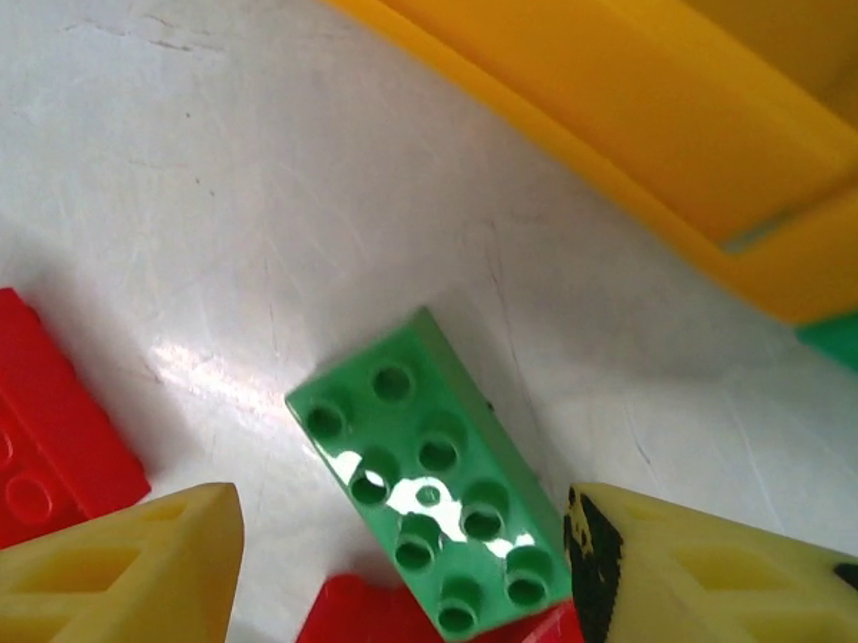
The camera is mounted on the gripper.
In a mirror-image copy of the picture, is the green eight-stud brick located at <427, 491> farther left than the red brick located at <27, 414>? -> yes
Going to the red brick located at <27, 414> and then back again, does the gripper move leftward first, in the camera's view? -> yes
